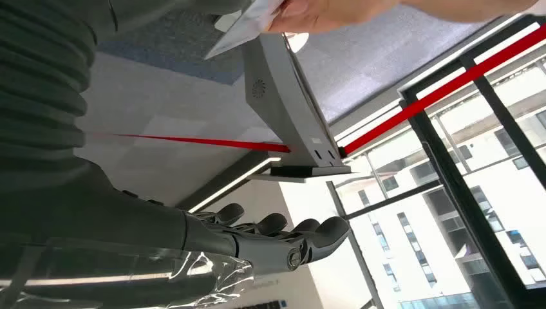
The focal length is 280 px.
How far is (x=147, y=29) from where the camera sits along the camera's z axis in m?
1.526

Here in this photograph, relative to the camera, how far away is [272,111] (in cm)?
129.5

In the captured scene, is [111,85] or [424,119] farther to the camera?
[424,119]

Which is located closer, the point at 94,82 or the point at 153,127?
the point at 94,82

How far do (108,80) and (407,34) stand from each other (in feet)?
7.831

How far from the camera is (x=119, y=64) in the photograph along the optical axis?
5.627 ft

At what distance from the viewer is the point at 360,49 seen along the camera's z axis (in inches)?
94.93

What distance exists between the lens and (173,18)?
4.943ft

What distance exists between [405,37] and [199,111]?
1941mm

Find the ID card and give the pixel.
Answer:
(248,19)

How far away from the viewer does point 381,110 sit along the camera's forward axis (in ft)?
11.884

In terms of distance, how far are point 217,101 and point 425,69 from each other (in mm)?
2273

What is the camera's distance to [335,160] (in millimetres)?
1243

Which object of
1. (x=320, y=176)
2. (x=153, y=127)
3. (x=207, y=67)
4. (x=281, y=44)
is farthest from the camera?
(x=153, y=127)

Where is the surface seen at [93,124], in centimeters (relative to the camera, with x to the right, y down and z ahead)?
(-146.5, -27.7, 226.0)

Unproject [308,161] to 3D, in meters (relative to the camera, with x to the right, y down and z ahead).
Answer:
(0.149, 0.013, 1.147)

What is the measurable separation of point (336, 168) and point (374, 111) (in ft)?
8.995

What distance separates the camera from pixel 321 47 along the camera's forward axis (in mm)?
2236
